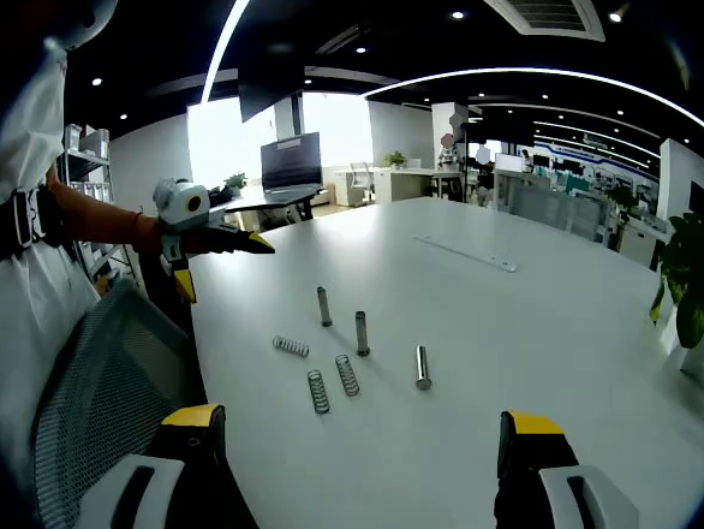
how far between the spot at <317, 259> and the spot at <424, 131>
[1] 1187.5 cm [2] 632.7 cm
Answer:
[2]
how far between the spot at <148, 208> and the spot at <374, 408>
[1] 438.5 cm [2] 230.8 cm
Answer:
[1]
how far between the spot at <237, 422> and the spot at <339, 244>
[1] 15.3 cm [2] 51.4 cm [3] 94.2 cm [4] 28.0 cm
Answer:
[2]
distance camera the spot at <339, 244>
[1] 66.6 cm [2] 109.6 cm [3] 180.3 cm [4] 296.5 cm
Answer:
[1]
Say the depth of the spot at <374, 408>.
[1] 53.5 cm [2] 22.2 cm [3] 14.3 cm [4] 34.4 cm
Answer:
[2]
Distance from camera to the spot at <501, 368>: does it exceed 10 cm?
[1] Yes [2] No
Answer:
[1]
In terms of distance to the camera, which is greater: the spot at <317, 259> or the spot at <424, 131>?
[1] the spot at <424, 131> [2] the spot at <317, 259>
Answer:
[1]
Which of the spot at <237, 422> and the spot at <148, 208> is at the greater distance from the camera?
[1] the spot at <148, 208> [2] the spot at <237, 422>
Answer:
[1]
